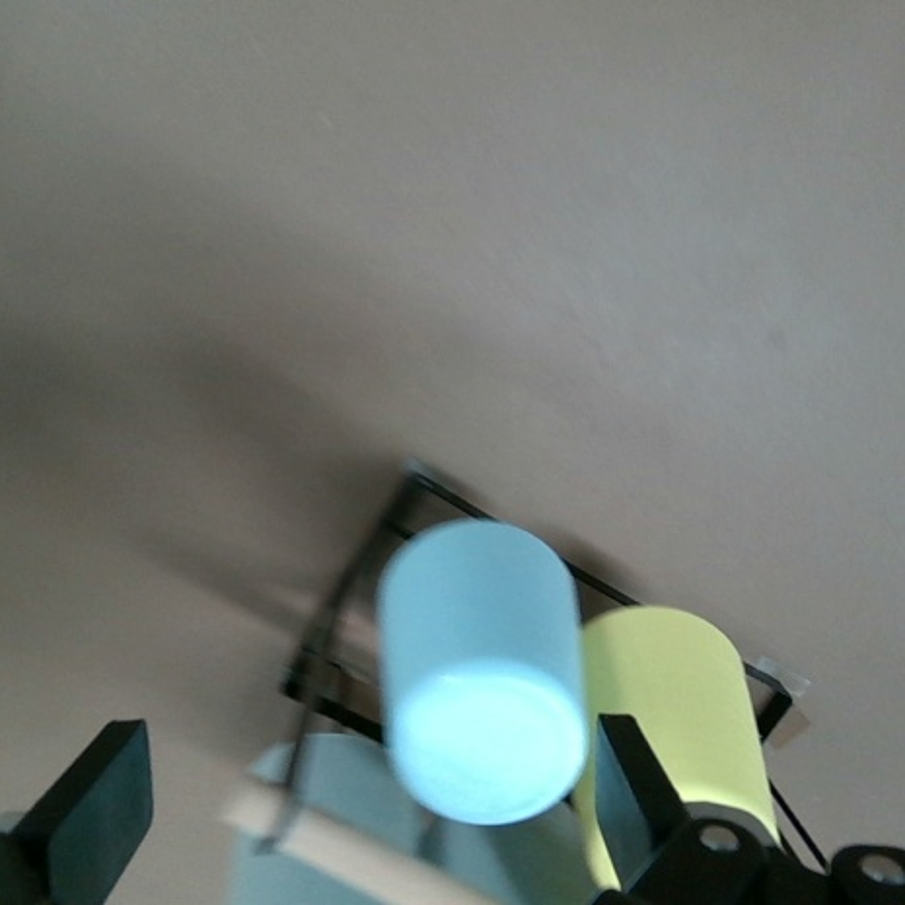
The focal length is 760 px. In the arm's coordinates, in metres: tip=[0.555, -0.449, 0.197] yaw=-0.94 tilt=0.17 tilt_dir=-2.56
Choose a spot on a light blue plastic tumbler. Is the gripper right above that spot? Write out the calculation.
Light blue plastic tumbler: pixel (485, 724)
Spot straight below the gripper: (405, 465)
Offset right in the picture ≈ 0.027 m
Offset up in the picture ≈ -0.034 m
Picture right, in the arm's axes = (cos(yaw), sin(yaw)) = (cos(-0.94), sin(-0.94)) = (0.590, -0.808)
Picture up, in the arm's axes = (-sin(yaw), cos(yaw)) = (0.808, 0.590)
Move = offset right × picture right + offset up × picture up = 0.027 × (0.590, -0.808) + (-0.034) × (0.808, 0.590) = (-0.012, -0.042) m
Target = tip + move = (0.555, -0.449) + (-0.012, -0.042) = (0.543, -0.491) m
Length of the move = √((-0.012)² + (-0.042)²) = 0.044 m
Lined up (within 0.02 m)? 0.044 ≥ 0.02, so no
